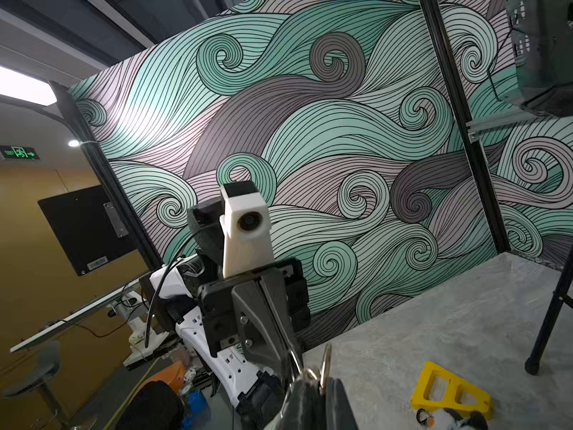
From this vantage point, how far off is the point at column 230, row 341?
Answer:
approx. 0.24 m
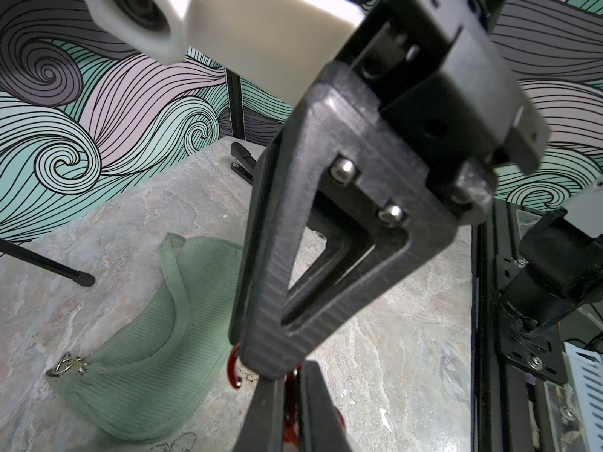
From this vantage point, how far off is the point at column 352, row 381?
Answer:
approx. 0.30 m
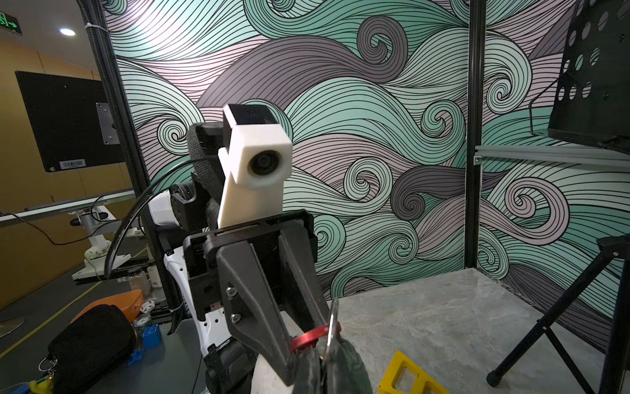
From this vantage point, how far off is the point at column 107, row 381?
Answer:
approx. 0.51 m
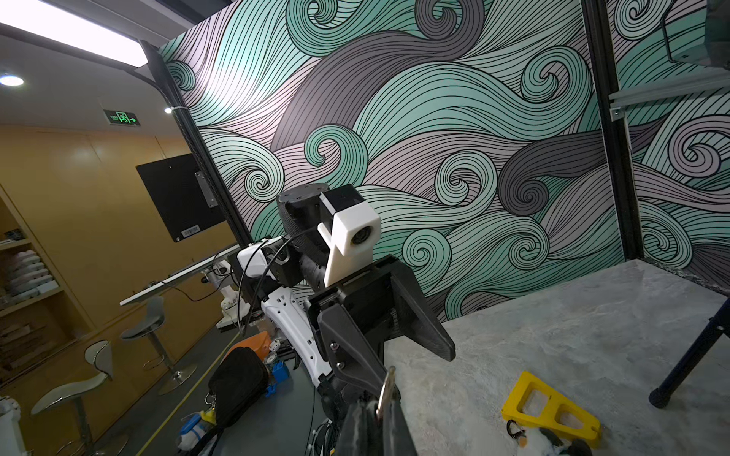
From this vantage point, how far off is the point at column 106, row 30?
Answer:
approx. 0.52 m
